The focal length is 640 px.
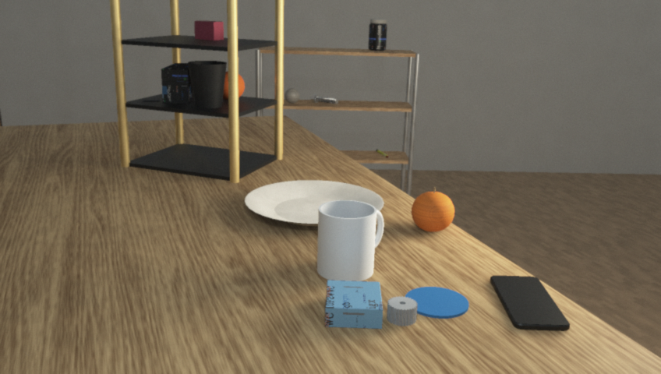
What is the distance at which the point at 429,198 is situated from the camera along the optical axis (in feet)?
3.696

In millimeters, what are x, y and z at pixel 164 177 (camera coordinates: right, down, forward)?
(-372, -22, 1434)

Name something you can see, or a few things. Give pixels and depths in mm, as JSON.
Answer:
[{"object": "block", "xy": [209, 29], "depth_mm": 1499}, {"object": "mug", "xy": [348, 239], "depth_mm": 922}, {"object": "box", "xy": [353, 305], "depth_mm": 814}, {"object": "phone", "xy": [528, 303], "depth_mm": 876}]

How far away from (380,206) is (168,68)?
61.0 centimetres

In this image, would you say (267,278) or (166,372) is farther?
(267,278)

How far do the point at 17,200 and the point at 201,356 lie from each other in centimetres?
70.8

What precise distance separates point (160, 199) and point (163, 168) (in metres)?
0.207

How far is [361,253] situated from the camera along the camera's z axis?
0.934 meters

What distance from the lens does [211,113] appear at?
139.2 cm

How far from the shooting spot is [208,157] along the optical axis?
157.5 cm

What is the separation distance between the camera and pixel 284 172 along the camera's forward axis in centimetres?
150.0

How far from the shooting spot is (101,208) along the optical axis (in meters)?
1.222

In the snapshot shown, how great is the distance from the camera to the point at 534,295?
900 millimetres

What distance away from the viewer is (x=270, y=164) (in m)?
1.563

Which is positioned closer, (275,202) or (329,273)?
(329,273)

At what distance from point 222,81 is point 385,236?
560 millimetres

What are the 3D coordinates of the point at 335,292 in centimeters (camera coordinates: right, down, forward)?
(0.7, 14.0, 84.7)

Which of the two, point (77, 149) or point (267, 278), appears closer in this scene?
point (267, 278)
